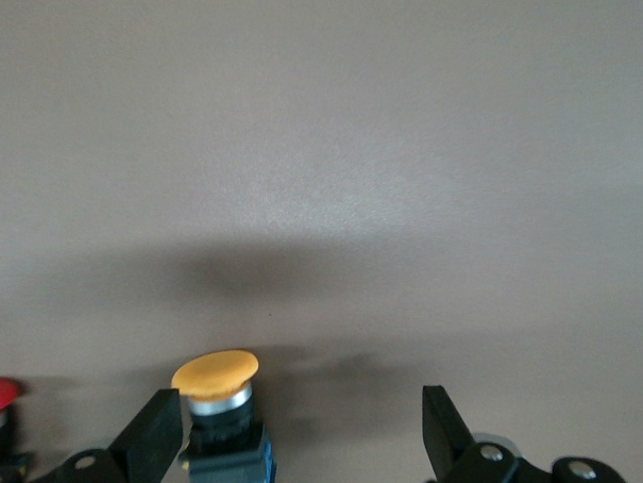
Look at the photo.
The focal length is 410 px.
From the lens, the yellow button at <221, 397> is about 18.7 cm away.
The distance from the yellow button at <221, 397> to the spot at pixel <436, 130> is 16.9 cm.
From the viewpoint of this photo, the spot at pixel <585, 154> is 21.9 cm away.
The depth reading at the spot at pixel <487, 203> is 21.7 cm.
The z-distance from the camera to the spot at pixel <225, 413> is 18.7 cm.
